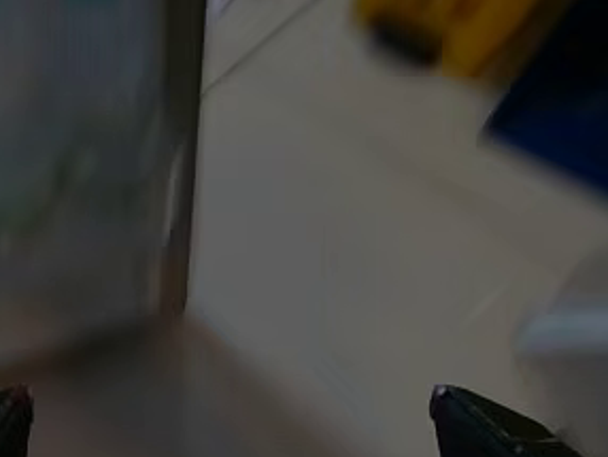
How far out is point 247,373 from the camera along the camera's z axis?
1.937 feet

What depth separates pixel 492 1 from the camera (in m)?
0.734

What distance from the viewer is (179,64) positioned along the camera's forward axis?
0.425 meters

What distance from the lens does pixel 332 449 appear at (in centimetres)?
56.6

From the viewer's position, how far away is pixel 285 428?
57.0 cm
